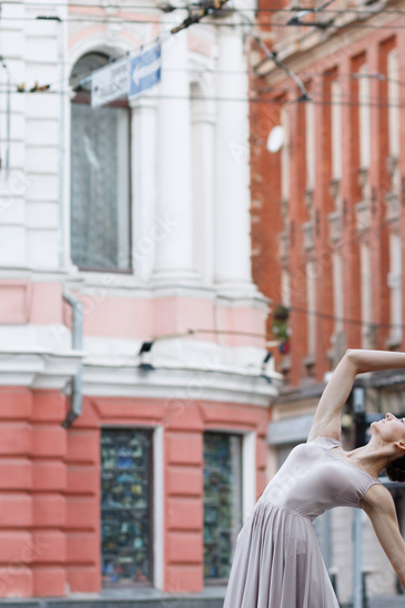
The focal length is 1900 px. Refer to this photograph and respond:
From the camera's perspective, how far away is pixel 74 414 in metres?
25.8

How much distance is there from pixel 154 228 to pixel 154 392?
2435 mm

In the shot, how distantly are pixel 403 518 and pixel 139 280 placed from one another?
15.5m

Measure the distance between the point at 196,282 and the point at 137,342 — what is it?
124 cm

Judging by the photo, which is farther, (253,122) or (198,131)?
(253,122)

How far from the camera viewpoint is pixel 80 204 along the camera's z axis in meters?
27.9

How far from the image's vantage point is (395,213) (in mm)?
41900

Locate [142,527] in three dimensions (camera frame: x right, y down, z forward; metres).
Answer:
(-0.86, 3.22, 27.44)

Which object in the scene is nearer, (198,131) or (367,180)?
(198,131)

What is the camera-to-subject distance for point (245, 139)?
29375 mm

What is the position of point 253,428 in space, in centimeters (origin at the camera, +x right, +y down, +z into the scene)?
(78, 190, 2901)

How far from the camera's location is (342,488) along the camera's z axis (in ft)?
23.1

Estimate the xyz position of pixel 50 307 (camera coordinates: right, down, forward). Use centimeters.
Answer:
(-203, 5, 2540)

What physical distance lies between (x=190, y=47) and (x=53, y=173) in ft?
12.2

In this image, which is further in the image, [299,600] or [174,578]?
[174,578]

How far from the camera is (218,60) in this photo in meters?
29.1

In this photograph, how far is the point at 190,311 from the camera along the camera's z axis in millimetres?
27582

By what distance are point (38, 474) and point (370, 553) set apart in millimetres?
19133

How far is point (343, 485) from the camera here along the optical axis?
7026 millimetres

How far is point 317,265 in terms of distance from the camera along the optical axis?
46.5 metres

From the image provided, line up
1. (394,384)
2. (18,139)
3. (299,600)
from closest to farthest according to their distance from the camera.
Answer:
(299,600) → (18,139) → (394,384)

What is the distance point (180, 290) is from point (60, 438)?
10.6 feet

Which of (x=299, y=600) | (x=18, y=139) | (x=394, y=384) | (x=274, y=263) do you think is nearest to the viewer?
(x=299, y=600)
